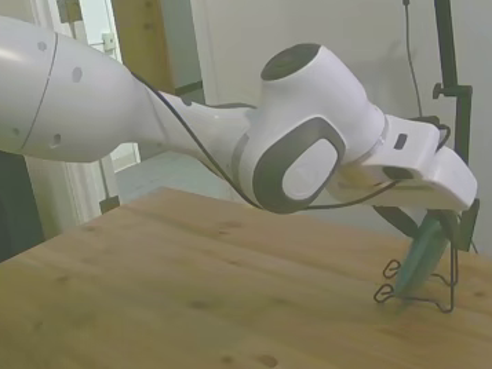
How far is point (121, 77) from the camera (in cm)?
46.0
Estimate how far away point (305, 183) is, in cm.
54.4
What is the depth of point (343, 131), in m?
0.569
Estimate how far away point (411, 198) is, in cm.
64.0
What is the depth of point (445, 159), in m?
0.584
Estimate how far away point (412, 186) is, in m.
0.622
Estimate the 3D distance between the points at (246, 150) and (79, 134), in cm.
18.2
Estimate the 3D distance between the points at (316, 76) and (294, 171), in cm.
9.7
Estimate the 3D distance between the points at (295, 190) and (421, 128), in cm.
16.2
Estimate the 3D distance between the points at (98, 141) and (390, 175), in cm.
31.6
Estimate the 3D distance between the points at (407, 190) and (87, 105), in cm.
38.4
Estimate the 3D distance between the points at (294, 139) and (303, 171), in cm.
3.4
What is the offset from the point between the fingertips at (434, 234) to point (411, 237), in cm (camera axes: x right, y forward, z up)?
-2.6, 1.7, -0.7
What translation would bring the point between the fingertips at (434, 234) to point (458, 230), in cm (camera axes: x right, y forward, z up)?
1.5, -4.0, 1.3
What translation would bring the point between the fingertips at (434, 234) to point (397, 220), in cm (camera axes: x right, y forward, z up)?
-5.0, -0.1, 1.9
